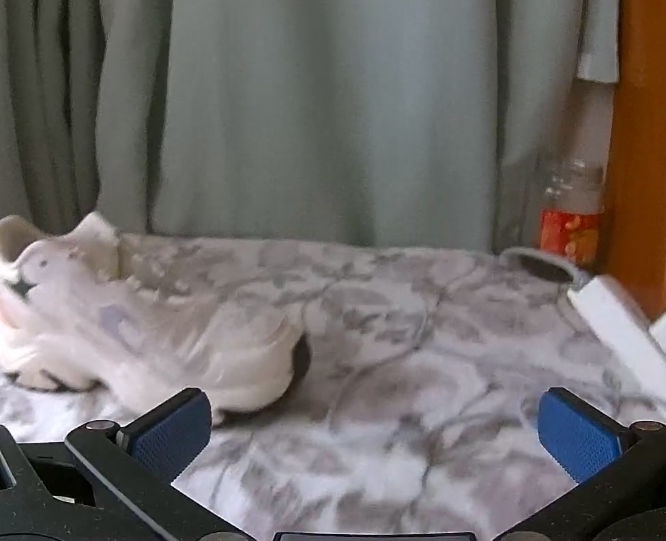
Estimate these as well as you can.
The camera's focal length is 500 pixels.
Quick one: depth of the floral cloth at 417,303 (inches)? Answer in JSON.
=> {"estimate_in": 16.7}
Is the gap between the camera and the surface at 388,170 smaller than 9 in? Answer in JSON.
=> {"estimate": false}
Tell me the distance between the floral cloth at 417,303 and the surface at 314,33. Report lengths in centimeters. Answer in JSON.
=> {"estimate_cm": 27.5}
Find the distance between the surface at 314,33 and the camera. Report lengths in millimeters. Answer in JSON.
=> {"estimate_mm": 459}
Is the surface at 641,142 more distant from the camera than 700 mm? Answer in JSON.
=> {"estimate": false}
